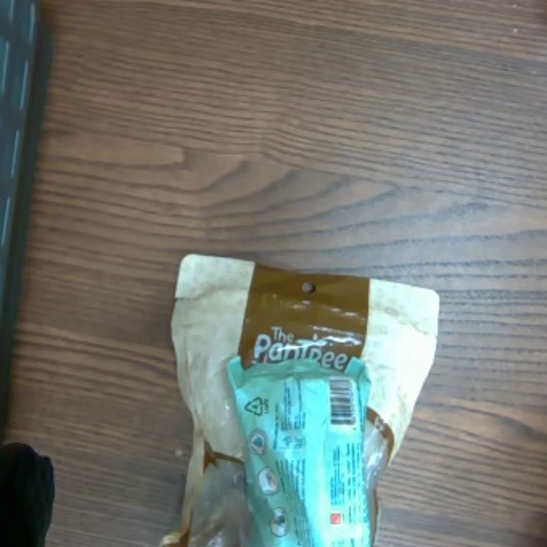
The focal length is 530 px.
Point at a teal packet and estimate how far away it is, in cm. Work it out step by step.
Position in the image: (300, 399)
Edge pixels: (246, 469), (365, 466)
Size in pixels = √((365 - 246)² + (469 - 466)²) = 119 px
Actual size ≈ 6.1 cm
Depth = focal length × actual size / size in pixels = 530 × 6.1 / 119 = 27.2 cm
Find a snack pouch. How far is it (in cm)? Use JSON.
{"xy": [346, 327], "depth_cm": 29.4}
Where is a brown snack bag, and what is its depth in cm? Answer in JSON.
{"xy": [264, 314], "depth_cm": 29.2}
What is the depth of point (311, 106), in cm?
31.8
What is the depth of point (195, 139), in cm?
31.9
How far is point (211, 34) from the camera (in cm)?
32.0
